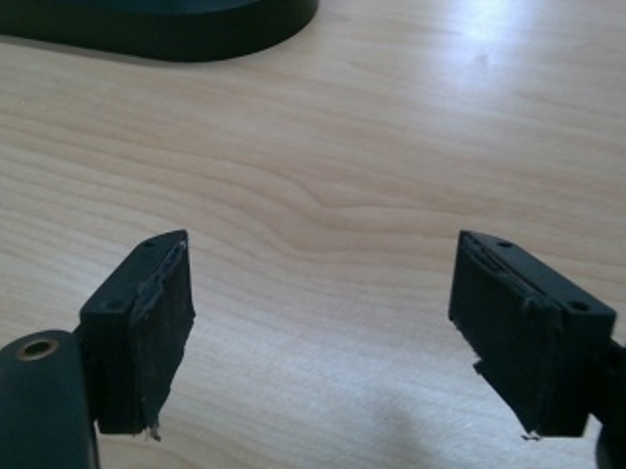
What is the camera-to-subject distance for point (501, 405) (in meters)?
0.137

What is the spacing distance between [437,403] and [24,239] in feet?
0.575

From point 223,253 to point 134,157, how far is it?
77 millimetres

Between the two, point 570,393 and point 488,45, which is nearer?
point 570,393

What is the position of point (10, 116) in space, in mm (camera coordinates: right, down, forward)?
(-169, -66, 225)

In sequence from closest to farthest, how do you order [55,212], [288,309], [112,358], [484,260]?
1. [112,358]
2. [484,260]
3. [288,309]
4. [55,212]

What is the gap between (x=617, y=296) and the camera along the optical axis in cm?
16.0

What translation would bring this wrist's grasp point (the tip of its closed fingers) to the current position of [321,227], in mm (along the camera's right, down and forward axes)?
(2, -9, 66)

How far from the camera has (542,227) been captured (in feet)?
0.585

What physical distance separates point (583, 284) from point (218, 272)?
5.39 inches

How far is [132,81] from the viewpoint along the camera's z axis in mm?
244

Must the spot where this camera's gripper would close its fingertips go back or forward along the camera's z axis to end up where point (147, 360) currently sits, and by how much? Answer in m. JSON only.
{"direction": "back", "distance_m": 0.042}

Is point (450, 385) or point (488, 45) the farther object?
point (488, 45)

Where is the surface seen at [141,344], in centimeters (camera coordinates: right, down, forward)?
(-2.8, 1.8, 6.8)

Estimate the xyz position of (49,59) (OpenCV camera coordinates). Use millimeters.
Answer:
(-169, -113, 260)

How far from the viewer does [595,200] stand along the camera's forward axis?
18.6 cm

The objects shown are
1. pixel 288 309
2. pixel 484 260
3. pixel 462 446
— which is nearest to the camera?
pixel 484 260

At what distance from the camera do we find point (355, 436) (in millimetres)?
131

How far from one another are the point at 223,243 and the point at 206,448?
7.7 centimetres

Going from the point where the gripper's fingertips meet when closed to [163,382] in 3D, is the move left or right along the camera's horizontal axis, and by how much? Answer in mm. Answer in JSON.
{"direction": "left", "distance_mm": 29}

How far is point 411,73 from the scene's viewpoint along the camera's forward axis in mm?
243

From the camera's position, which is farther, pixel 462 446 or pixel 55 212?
pixel 55 212

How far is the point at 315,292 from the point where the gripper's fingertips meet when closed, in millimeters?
50

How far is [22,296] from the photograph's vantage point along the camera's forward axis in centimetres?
15.8

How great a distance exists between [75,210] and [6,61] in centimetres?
15.6

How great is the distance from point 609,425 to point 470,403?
7.1 centimetres

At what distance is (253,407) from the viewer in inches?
5.33
